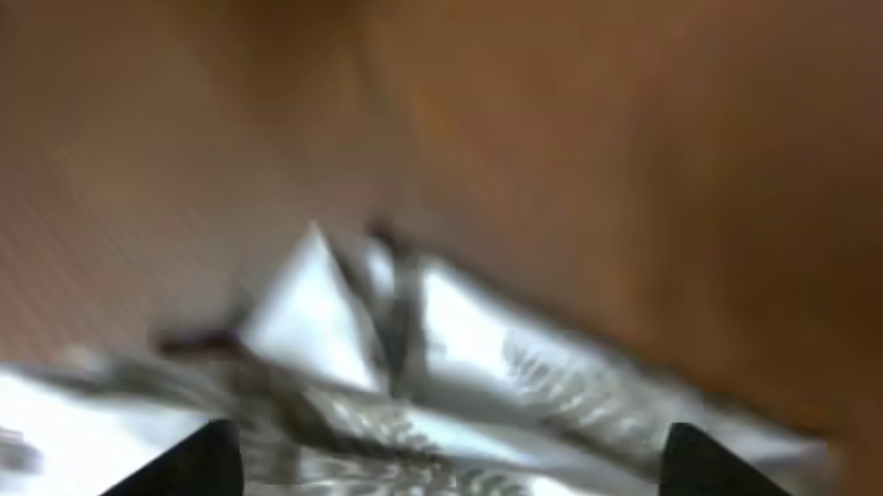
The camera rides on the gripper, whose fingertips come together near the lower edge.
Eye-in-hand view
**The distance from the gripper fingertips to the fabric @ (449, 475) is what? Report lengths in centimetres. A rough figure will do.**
approximately 14 centimetres

